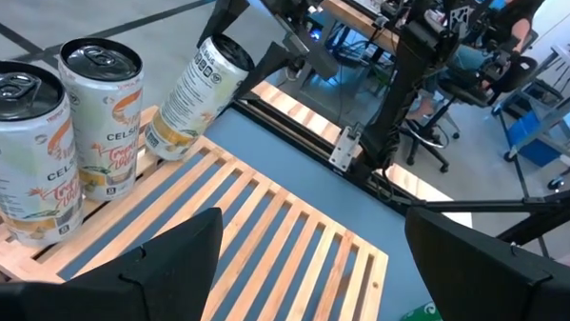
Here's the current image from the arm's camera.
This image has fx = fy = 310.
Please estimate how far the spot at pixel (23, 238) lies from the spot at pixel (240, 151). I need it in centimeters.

The spot at pixel (23, 238) and the spot at pixel (240, 151) sit about 48.3 centimeters from each other.

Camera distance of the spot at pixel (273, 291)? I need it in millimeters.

The distance between the lens and the spot at pixel (273, 291) is 329 millimeters.

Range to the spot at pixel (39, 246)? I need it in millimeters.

From the lens, the spot at pixel (39, 246) is about 268 millimeters away.

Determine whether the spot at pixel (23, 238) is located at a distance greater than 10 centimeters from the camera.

Yes

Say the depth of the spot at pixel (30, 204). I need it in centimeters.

In this image, the depth of the spot at pixel (30, 204) is roughly 23.0 centimeters.

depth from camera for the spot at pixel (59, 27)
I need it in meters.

The estimated depth of the spot at pixel (59, 27) from the camera is 1.740 meters.

